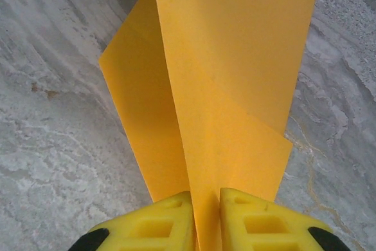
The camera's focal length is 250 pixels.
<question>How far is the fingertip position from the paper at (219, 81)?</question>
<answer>Approximately 0.053 meters.</answer>
